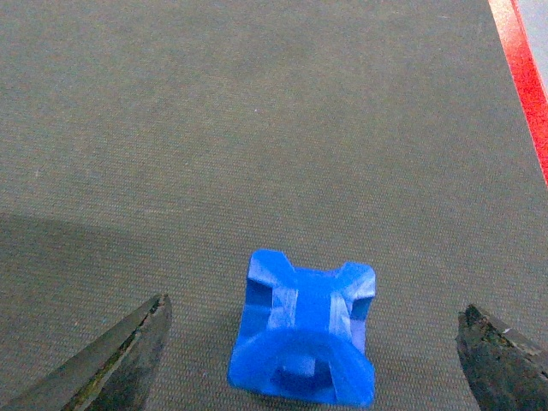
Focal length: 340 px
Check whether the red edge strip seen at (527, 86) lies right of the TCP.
Yes

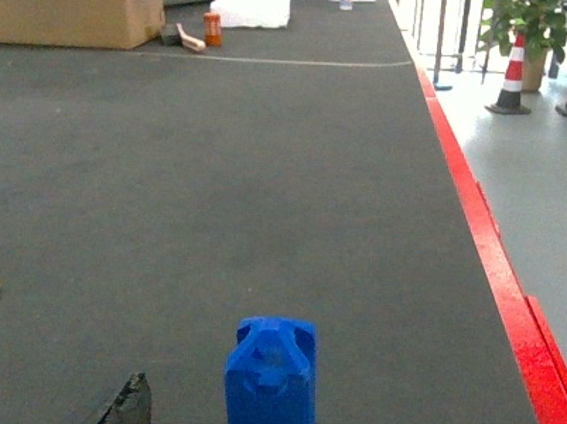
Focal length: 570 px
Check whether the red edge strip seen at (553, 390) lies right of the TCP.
Yes

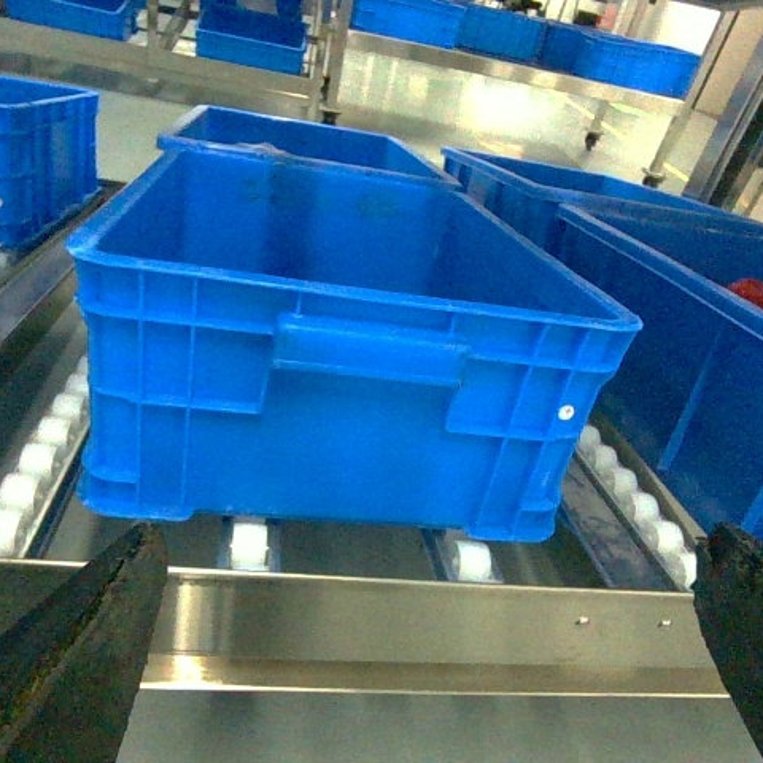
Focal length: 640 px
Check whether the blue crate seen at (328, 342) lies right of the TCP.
No

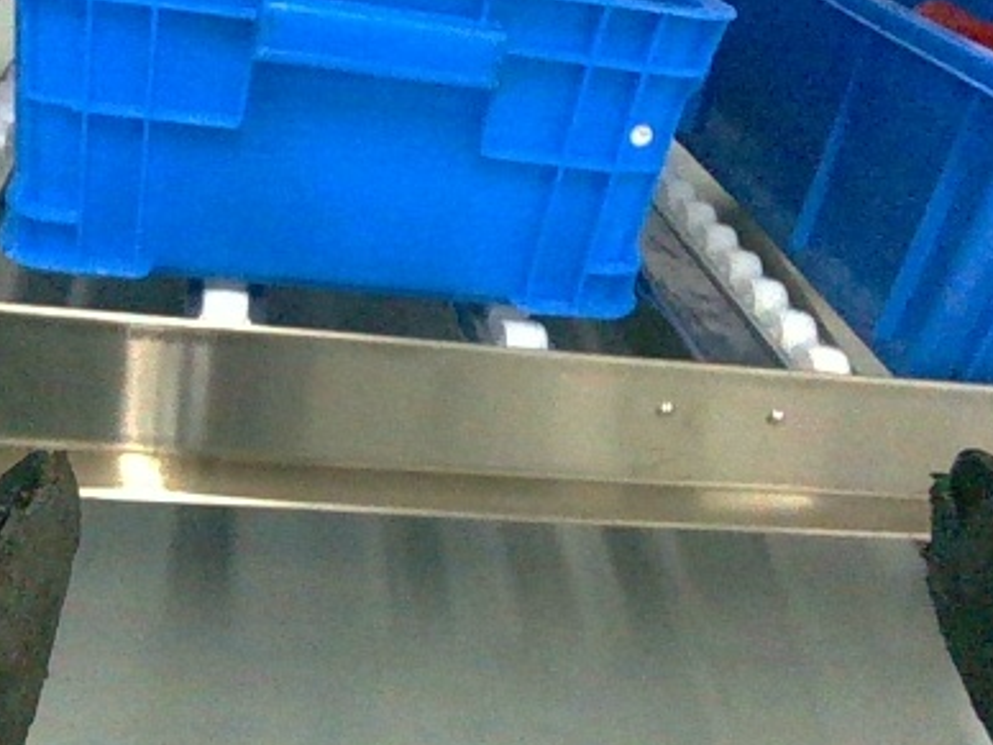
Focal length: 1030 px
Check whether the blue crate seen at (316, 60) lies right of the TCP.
No

